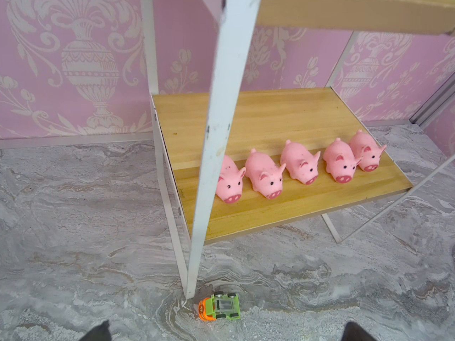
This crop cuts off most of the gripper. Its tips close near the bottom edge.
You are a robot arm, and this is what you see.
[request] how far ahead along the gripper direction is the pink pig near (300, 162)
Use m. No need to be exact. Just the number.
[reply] 0.18
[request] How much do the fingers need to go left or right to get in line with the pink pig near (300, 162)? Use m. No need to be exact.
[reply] 0.08 to the right
